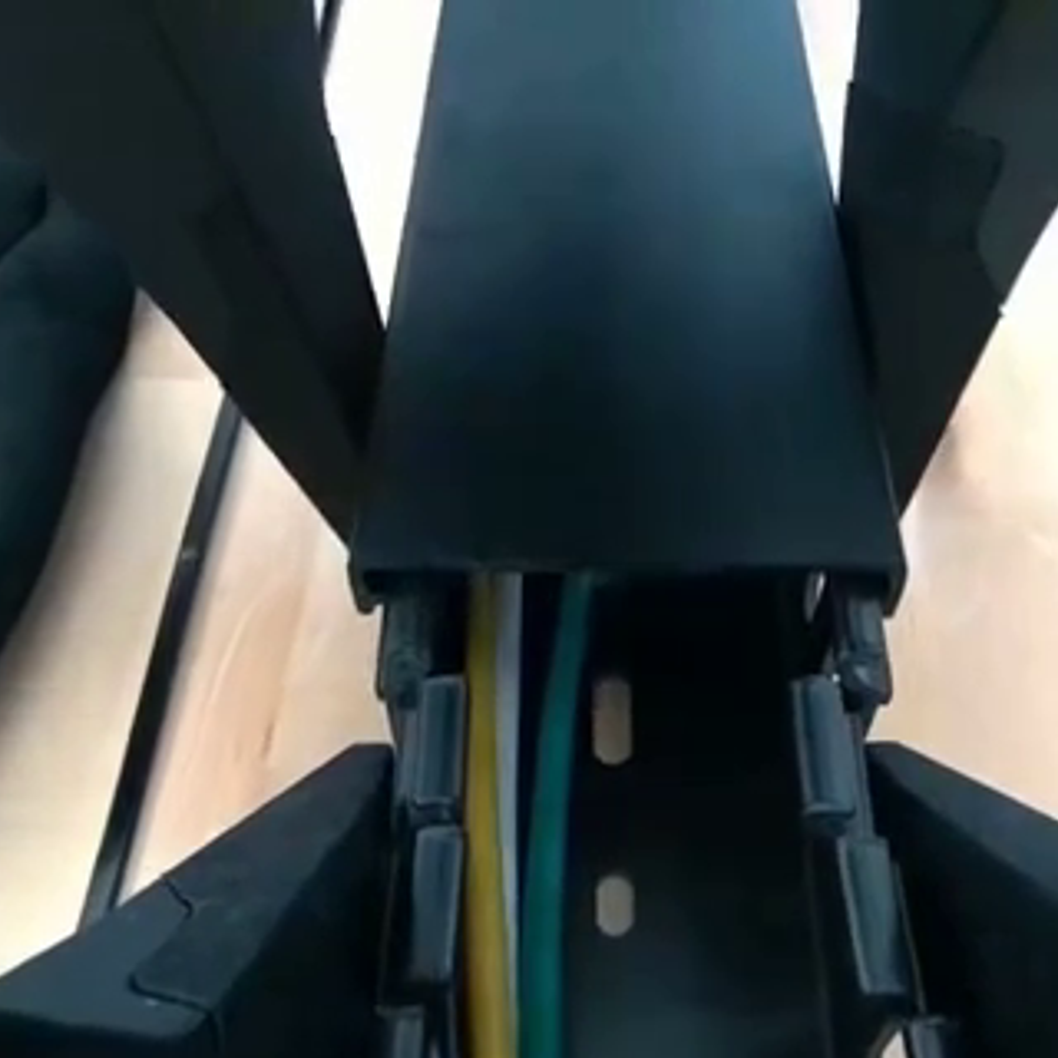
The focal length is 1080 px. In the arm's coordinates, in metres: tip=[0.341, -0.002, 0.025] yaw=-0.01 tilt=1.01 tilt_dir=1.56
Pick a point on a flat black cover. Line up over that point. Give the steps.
Flat black cover: at (619, 299)
Spot straight below the gripper: (623, 844)
Gap right in the image ~ 0.000 m
Gap up in the image ~ 0.038 m
Image right, in the arm's axes = (cos(yaw), sin(yaw)) = (cos(-0.01), sin(-0.01)) = (1.000, -0.010)
Image up, in the arm's axes = (-sin(yaw), cos(yaw)) = (0.010, 1.000)
Move = gap right * image right + gap up * image up = 0.000 * (1.000, -0.010) + 0.038 * (0.010, 1.000) = (0.000, 0.038) m
Target = tip + move = (0.341, -0.002) + (0.000, 0.038) = (0.341, 0.036) m
Distance to move = sqrt(0.000**2 + 0.038**2) = 0.038 m
Lined up to begin with (within 0.02 m)? 0.038 >= 0.02, so no
